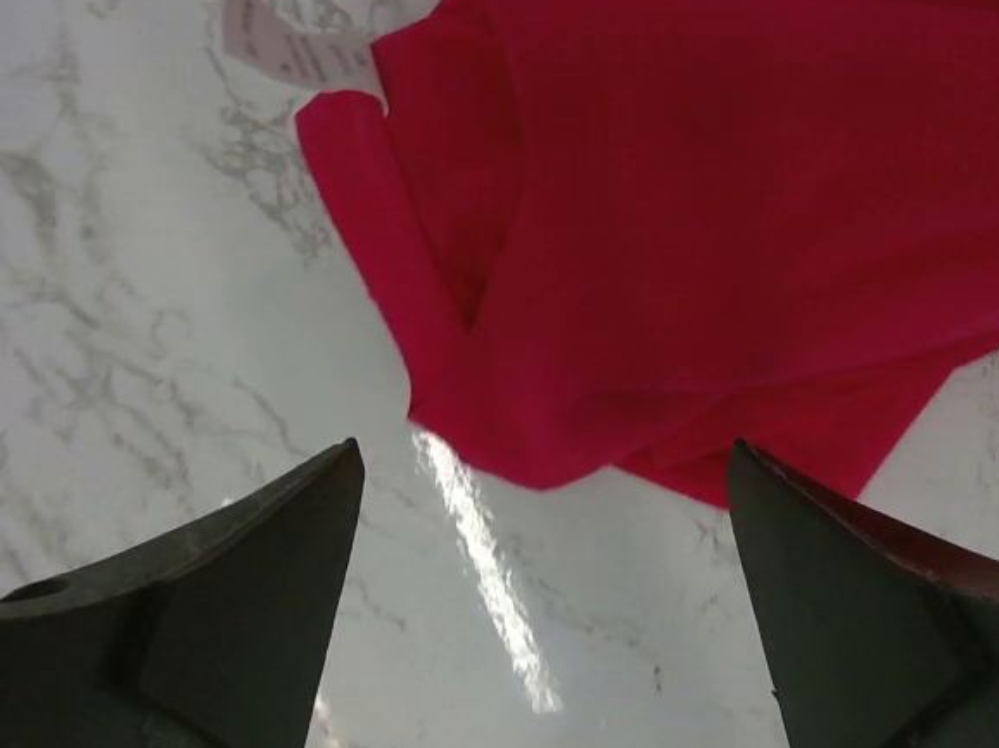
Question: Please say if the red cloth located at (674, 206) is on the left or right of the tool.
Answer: right

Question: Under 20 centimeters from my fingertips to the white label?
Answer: yes

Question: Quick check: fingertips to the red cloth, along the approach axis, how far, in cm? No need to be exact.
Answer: 7 centimeters

